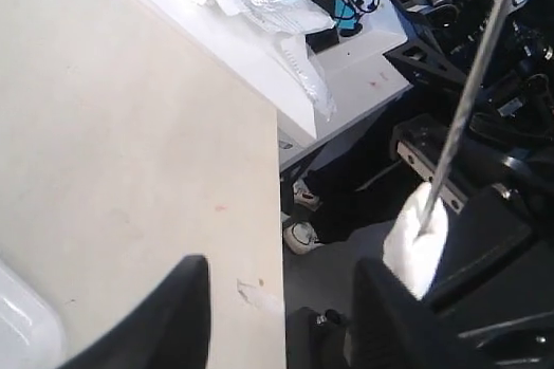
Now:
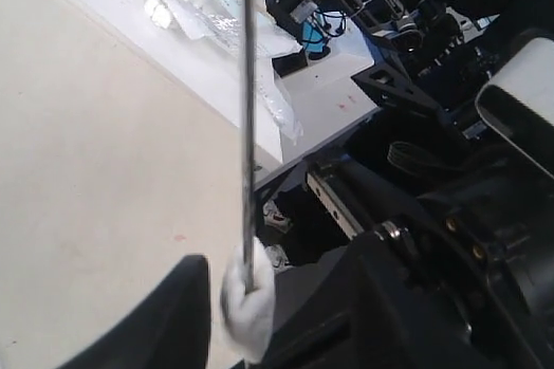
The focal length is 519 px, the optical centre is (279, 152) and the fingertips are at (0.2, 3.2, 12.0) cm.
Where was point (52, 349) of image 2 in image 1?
[106, 308]
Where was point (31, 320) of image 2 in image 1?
[86, 281]
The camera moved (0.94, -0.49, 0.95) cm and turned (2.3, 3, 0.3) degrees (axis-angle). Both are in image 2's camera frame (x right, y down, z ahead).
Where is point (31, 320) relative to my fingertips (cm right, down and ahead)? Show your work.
In image 1: (86, 281)
Lens distortion: small
Without the rotation = (86, 281) rotated by (-2.3, -3, -0.3) degrees = (53, 308)
Shift in x = 53 - 31 = 22 px
Pixels from centre = 53 - 279 = -226 px
Depth = (focal length * move right - pixels from centre * move ahead) / shift = (519 * 0.94 - (-226) * 0.95) / 22 = (487.86 - (-214.7)) / 22 = 702.56 / 22 = 31.9 cm
Right of the camera ~ -15.1 cm
Down from the camera ~ 10.3 cm
Offset = (right, down, depth) - fingertips = (-15.1, 10.3, 31.9) - (0.2, 3.2, 12.0) = (-15.3, 7.1, 19.9) cm
Is that point where the fingertips would close? no
